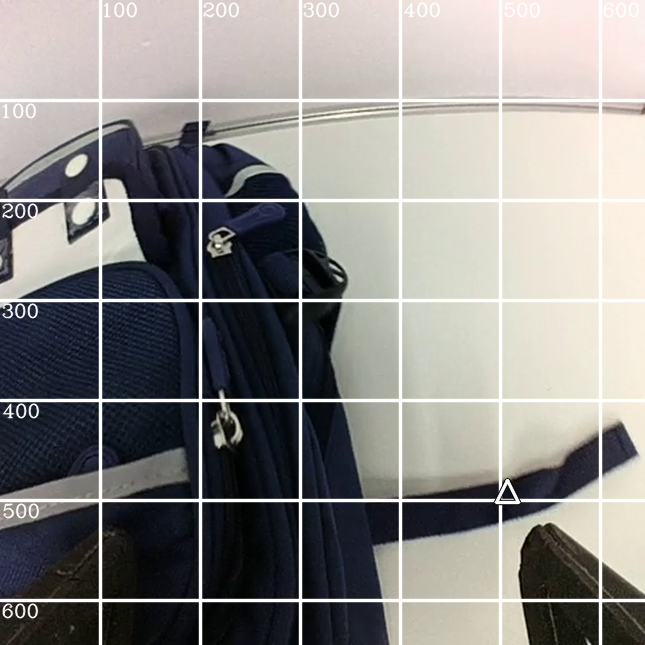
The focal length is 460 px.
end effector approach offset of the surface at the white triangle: 0.102 m
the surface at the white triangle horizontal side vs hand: right
